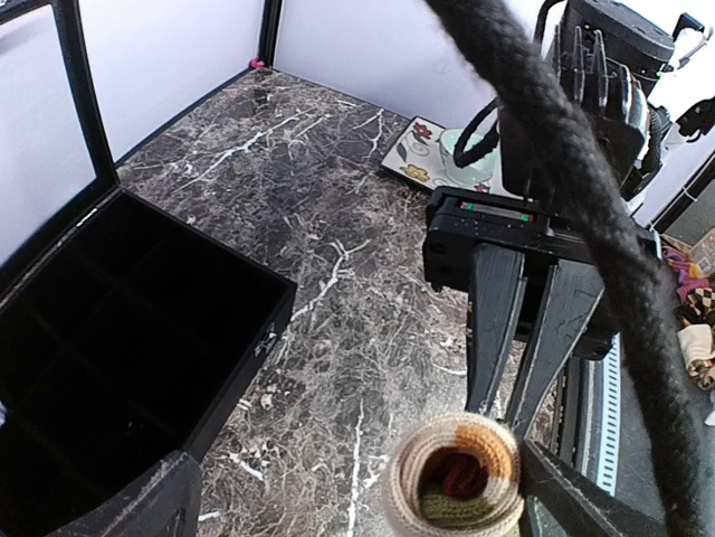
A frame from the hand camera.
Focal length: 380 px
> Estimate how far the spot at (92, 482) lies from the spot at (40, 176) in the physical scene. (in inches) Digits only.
11.6
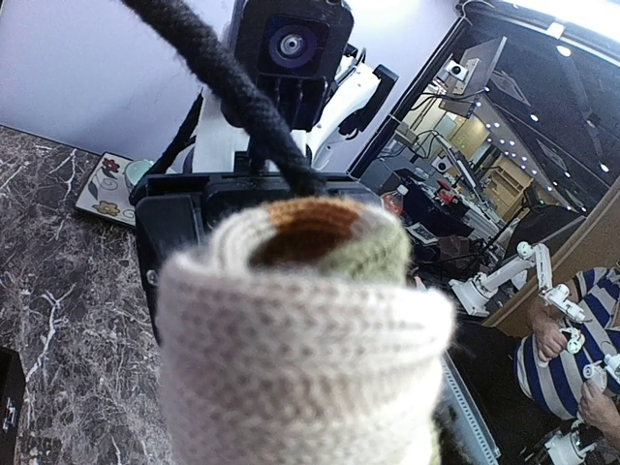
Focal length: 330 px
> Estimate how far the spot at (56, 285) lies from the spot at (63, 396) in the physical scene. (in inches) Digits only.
6.4
